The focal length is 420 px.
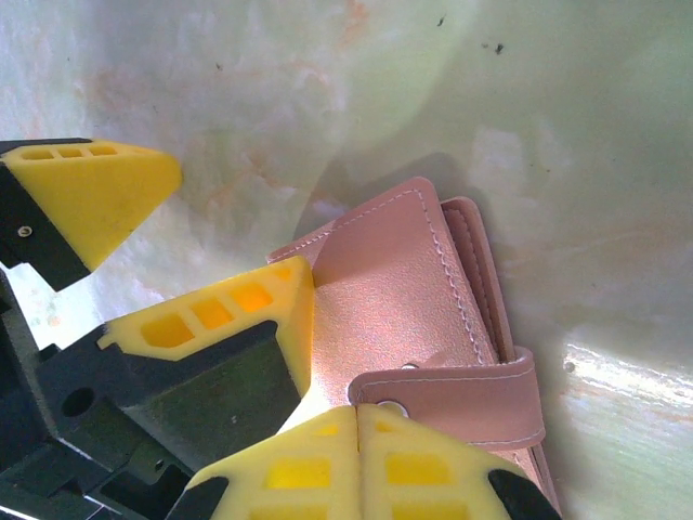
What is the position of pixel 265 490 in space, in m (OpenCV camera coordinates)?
(-0.012, 0.033, 0.061)

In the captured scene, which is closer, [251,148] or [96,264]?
[251,148]

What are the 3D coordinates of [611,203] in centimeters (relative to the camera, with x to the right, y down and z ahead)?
(5.7, -1.3, 9.1)

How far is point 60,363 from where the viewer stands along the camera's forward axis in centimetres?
9.0

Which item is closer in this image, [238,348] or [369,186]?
[238,348]

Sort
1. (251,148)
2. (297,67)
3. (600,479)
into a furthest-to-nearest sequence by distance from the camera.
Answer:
(251,148)
(297,67)
(600,479)

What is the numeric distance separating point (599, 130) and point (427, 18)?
0.163 ft

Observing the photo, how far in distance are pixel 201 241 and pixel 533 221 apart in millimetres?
150

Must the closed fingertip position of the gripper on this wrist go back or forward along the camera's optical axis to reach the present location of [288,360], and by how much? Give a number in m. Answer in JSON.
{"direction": "forward", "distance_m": 0.020}

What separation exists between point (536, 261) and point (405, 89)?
0.057 meters

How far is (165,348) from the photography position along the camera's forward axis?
3.74 inches

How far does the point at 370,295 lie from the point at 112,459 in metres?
0.076

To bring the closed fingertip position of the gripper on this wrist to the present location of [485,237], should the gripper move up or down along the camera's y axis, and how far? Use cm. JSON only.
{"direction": "up", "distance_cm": 4.2}

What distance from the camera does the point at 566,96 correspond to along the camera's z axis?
0.091 meters

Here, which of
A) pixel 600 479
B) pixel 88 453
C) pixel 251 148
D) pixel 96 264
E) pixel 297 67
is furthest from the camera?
pixel 96 264

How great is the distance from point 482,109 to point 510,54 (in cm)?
1.3

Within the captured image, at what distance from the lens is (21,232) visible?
0.532 feet

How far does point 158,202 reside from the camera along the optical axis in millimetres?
193

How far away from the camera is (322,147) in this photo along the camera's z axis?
0.452ft

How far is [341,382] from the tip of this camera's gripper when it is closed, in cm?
5.4

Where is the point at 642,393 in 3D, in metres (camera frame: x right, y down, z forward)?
(0.069, 0.031, 0.098)

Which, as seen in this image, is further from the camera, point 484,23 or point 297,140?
point 297,140

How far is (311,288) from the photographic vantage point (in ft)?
0.452

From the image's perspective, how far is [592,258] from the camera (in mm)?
97

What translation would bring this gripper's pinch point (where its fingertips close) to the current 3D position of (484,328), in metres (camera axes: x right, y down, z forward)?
(0.034, -0.019, 0.018)

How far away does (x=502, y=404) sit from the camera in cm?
10.1

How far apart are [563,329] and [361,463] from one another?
66 millimetres
